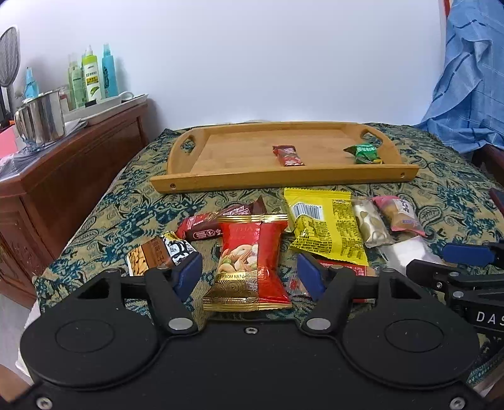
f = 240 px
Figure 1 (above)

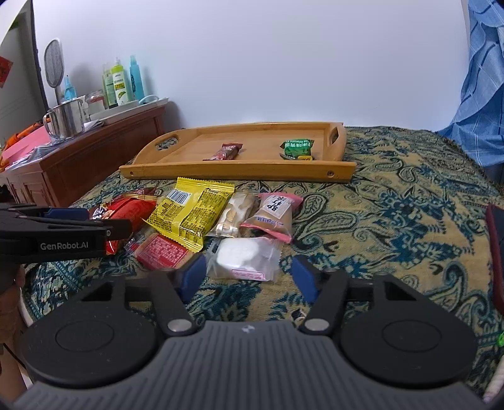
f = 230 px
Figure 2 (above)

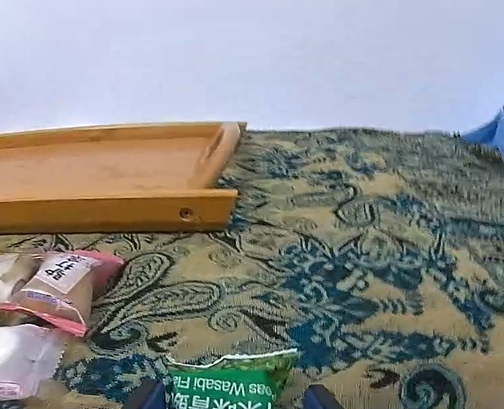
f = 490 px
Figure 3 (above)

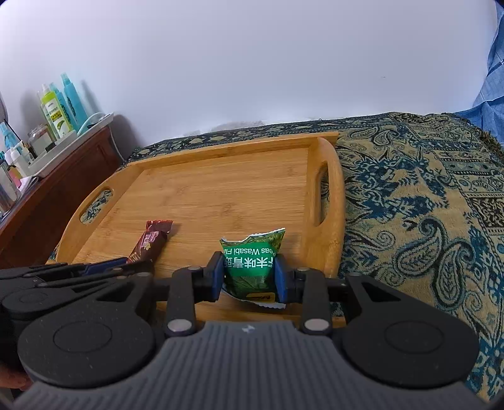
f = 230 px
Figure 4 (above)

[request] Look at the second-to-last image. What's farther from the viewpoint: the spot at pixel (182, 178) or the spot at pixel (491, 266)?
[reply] spot at pixel (182, 178)
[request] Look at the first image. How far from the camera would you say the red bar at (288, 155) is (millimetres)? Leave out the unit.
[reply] 327
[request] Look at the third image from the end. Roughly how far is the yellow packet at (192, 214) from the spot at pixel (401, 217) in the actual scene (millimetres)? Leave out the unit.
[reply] 215
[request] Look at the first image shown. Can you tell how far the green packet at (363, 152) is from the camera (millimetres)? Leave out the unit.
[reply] 302
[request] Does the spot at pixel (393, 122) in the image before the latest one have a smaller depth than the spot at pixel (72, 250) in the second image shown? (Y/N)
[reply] N
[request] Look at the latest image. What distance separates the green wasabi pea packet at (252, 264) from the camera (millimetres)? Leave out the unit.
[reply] 135
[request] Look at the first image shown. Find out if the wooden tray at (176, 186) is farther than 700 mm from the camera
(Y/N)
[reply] N
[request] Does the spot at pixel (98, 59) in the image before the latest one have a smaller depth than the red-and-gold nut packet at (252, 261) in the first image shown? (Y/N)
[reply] N
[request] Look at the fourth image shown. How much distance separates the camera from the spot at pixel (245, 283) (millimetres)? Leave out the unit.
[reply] 132
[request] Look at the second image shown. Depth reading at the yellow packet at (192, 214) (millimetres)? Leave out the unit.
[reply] 232
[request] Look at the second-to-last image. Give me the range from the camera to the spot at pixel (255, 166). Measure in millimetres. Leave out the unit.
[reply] 455
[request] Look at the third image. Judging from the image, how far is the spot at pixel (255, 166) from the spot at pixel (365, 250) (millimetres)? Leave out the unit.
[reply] 180
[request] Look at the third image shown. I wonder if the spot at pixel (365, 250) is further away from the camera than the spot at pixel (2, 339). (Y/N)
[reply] Y
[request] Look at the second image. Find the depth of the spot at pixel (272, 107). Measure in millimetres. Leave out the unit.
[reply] 683
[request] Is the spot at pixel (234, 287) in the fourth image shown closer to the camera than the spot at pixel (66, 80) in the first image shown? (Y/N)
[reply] Y
